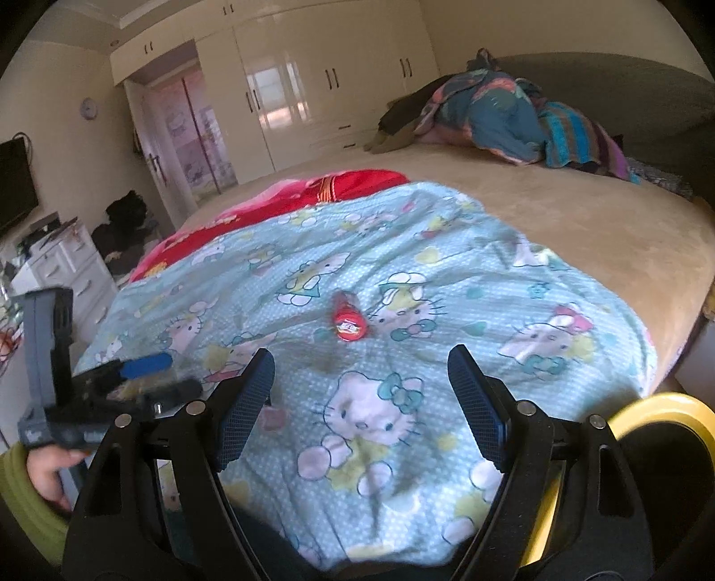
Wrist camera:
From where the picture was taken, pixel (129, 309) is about 456 millimeters away.
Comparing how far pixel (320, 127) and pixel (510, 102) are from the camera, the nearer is pixel (510, 102).
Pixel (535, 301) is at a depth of 264 millimeters.
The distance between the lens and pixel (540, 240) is 408 millimeters.
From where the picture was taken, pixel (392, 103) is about 1485 millimeters away.
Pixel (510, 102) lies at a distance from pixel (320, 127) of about 2116 millimeters.
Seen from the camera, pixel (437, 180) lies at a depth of 800 millimeters.
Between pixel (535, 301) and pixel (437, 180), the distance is 639 millimeters.
